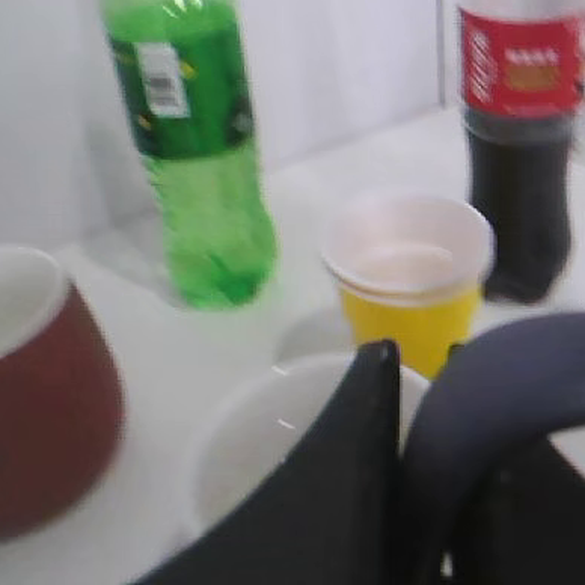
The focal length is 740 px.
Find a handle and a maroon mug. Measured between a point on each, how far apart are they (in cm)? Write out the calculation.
Handle: at (570, 367), depth: about 8.0 cm
Maroon mug: at (5, 389), depth: about 26.1 cm
Gap across the image: about 16.4 cm
Depth gap = 26.1 - 8.0 = 18.1 cm
Straight-line distance = sqrt(gap across the image^2 + depth gap^2) = sqrt(16.4^2 + 18.1^2) = 24.4 cm
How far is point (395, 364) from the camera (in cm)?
11.0
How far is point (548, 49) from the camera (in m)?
0.33
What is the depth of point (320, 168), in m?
0.53
